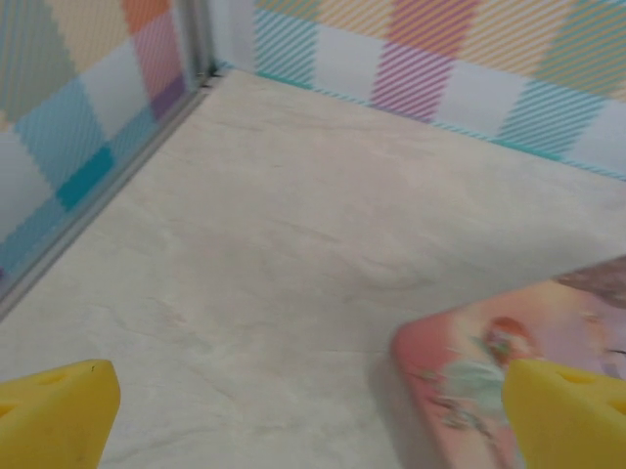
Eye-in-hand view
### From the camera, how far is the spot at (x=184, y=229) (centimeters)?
37.2 cm

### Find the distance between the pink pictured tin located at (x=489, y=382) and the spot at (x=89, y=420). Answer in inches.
8.3 in

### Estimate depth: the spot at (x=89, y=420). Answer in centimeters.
8.3 cm

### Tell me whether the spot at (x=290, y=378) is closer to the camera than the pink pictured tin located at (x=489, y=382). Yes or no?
no

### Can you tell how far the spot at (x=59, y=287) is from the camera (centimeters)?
32.5 cm

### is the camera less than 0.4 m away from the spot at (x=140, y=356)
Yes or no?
yes

